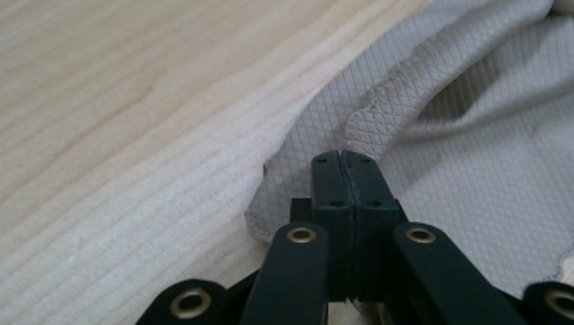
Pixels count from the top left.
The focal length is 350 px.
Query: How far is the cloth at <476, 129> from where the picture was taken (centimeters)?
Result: ~13.2 cm
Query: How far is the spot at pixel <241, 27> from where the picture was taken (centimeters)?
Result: ~16.5 cm
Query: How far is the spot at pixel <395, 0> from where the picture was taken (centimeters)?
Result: ~17.3 cm
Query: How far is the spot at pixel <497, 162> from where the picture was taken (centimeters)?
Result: ~12.5 cm
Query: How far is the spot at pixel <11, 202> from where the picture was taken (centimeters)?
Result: ~12.9 cm
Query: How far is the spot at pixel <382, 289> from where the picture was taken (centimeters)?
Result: ~7.8 cm
